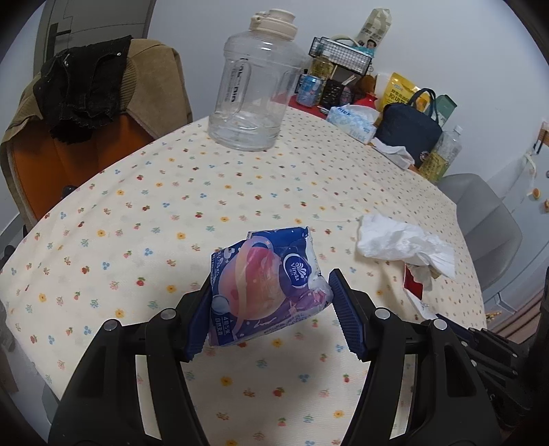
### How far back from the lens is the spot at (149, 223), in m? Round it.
0.17

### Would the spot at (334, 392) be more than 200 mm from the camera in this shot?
no

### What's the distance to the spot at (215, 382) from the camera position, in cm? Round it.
10

